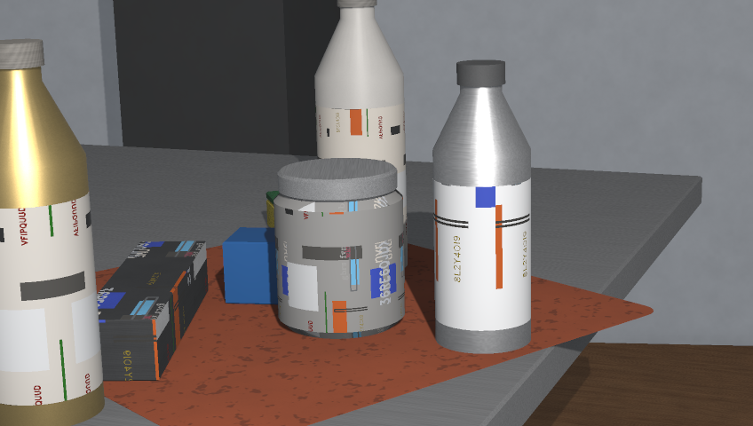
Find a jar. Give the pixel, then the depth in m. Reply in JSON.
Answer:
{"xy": [339, 248], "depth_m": 0.848}

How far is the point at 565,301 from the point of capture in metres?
0.937

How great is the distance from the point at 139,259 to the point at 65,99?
8.156 feet

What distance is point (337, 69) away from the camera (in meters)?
0.987

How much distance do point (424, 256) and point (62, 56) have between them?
2.406m

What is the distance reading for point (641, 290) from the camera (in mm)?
3217

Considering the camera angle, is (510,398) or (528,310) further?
(528,310)

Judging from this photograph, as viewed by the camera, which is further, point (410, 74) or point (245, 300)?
point (410, 74)

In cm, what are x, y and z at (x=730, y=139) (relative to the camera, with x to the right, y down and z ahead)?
(82.2, -17.0, 310.7)

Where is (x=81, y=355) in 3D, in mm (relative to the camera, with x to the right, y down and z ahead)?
(-161, 78, 731)

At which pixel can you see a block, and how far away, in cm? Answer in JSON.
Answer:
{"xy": [250, 266], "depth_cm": 94.2}

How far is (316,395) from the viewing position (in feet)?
2.520

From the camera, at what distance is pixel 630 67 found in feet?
10.179

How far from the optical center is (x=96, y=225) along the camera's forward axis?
120.2cm

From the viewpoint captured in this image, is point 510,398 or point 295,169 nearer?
point 510,398

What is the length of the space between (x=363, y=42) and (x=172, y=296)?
259 millimetres

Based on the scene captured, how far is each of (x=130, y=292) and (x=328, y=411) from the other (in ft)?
0.580

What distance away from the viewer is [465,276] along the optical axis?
82.3 cm

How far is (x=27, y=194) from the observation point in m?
0.698
